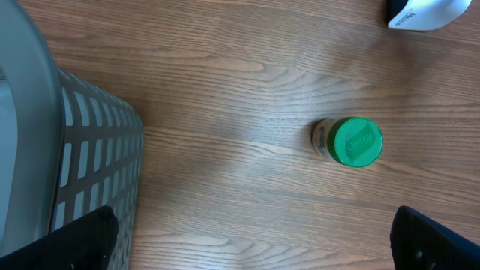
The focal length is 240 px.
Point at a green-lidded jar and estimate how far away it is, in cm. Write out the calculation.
Pixel: (347, 138)
Edges: (347, 118), (347, 166)
Apparent size = 166 - 118 = 48 px
Physical size: about 6.1 cm
Depth = focal length * physical size / apparent size = 240 * 6.1 / 48 = 30.5 cm
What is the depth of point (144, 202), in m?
0.38
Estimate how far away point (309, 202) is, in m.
0.40
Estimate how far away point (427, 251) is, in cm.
7.4
